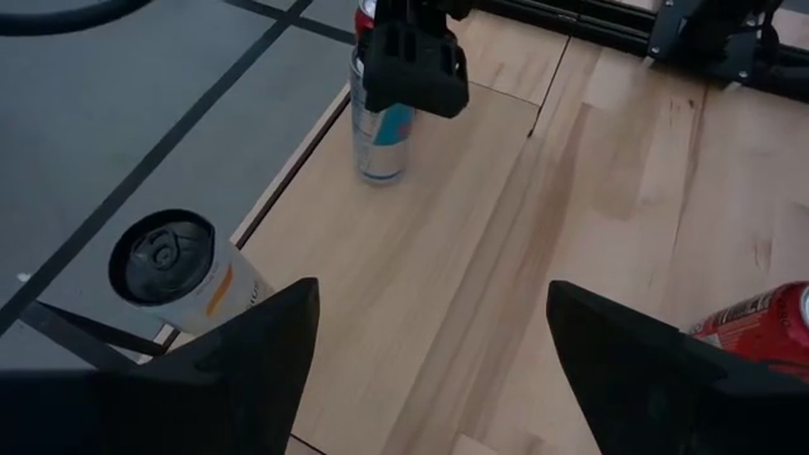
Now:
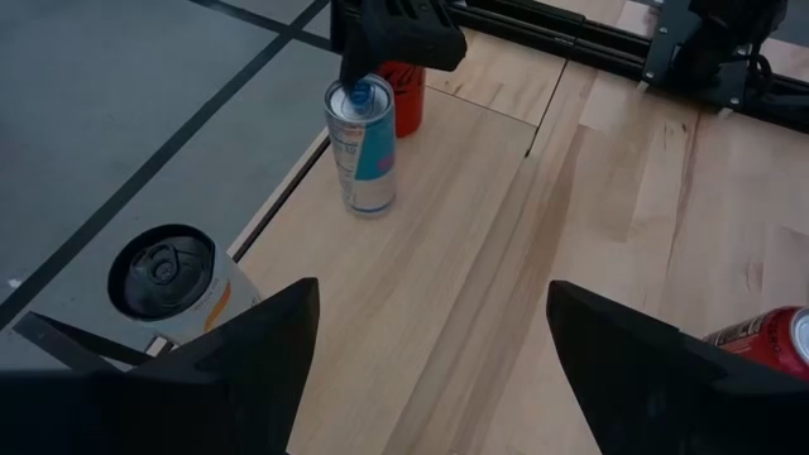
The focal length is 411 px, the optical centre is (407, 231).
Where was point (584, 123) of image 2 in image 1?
[588, 101]
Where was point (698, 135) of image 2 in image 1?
[705, 111]
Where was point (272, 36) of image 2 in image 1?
[270, 22]
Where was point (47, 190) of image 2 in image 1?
[50, 184]
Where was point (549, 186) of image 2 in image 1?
[552, 166]
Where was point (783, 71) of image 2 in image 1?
[793, 41]
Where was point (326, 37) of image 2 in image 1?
[325, 23]
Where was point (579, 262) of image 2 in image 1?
[584, 242]
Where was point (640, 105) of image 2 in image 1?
[645, 81]
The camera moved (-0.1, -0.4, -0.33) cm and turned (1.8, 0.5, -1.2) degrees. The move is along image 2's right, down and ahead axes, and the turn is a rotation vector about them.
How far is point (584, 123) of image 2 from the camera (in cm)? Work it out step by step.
In image 1: (588, 101)
Lens distortion: small
Without the rotation = (588, 101) rotated by (-1.8, -0.5, 1.2) degrees = (585, 119)
Parallax in y = 119 - 123 = -4 px, too small to triangulate
Depth by eye ~ 53.4 cm
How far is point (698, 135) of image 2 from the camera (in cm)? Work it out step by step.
In image 1: (705, 111)
Lens distortion: small
Without the rotation = (705, 111) rotated by (-1.8, -0.5, 1.2) degrees = (699, 132)
Parallax in y = 132 - 135 = -3 px, too small to triangulate
Depth by eye ~ 52.6 cm
